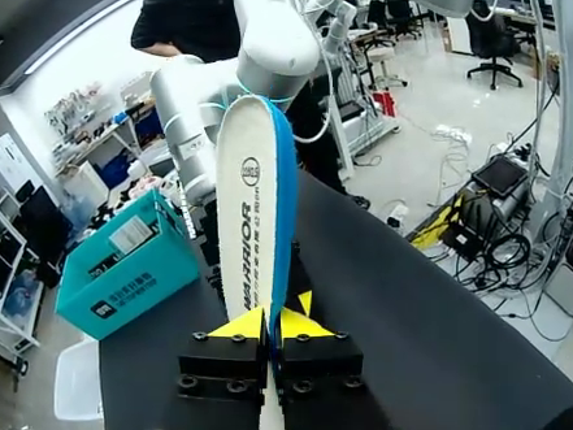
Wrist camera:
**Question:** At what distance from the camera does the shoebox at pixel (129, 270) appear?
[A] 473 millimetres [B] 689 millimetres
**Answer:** [A] 473 millimetres

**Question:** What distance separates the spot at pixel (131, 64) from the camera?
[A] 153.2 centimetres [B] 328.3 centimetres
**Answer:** [B] 328.3 centimetres

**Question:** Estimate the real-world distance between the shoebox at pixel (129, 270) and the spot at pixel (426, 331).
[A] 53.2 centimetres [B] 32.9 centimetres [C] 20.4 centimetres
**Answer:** [A] 53.2 centimetres

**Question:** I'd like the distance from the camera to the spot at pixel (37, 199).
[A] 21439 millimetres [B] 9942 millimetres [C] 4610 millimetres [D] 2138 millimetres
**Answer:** [D] 2138 millimetres

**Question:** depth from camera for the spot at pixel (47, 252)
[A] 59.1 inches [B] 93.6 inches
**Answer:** [B] 93.6 inches

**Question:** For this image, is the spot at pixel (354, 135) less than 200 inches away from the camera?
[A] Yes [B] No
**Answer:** [A] Yes

